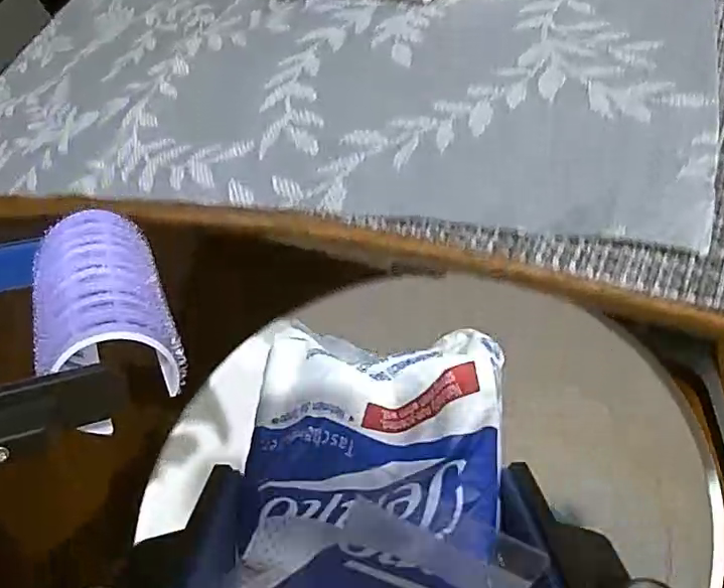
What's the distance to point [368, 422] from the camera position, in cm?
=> The depth is 11.5 cm.
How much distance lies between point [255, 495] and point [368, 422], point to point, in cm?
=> Around 2.5 cm.
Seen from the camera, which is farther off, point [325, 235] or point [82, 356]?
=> It's point [325, 235].
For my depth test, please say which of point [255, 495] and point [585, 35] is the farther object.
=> Point [585, 35] is farther.
